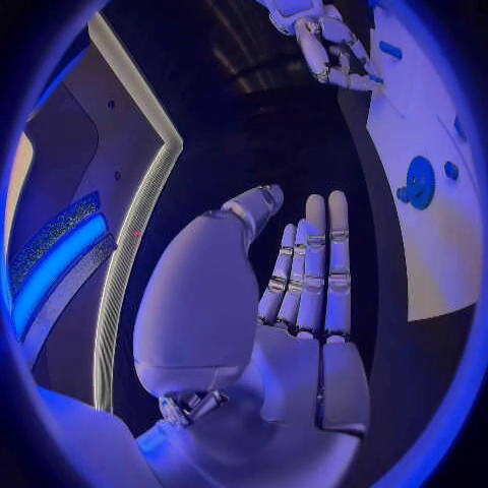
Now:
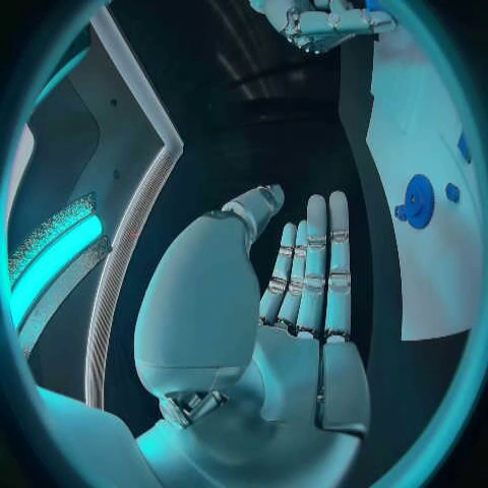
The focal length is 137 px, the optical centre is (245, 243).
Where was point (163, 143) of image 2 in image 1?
[162, 142]
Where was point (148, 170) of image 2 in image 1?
[149, 169]
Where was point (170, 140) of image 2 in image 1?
[169, 139]
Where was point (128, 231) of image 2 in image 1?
[132, 229]
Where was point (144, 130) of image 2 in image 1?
[143, 130]
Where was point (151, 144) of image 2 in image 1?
[151, 144]
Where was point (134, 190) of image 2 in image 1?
[135, 190]
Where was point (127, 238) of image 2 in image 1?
[131, 236]
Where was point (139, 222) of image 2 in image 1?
[142, 220]
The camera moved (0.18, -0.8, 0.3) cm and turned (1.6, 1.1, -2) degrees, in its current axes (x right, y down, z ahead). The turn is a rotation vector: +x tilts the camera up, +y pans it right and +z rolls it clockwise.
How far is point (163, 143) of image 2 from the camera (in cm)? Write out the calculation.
Match in image 1: (162, 142)
Lens distortion: too large to triangulate
Depth by eye ≈ 131.6 cm
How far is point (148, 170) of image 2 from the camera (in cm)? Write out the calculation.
Match in image 1: (149, 169)
Lens distortion: too large to triangulate
Depth by eye ≈ 123.0 cm
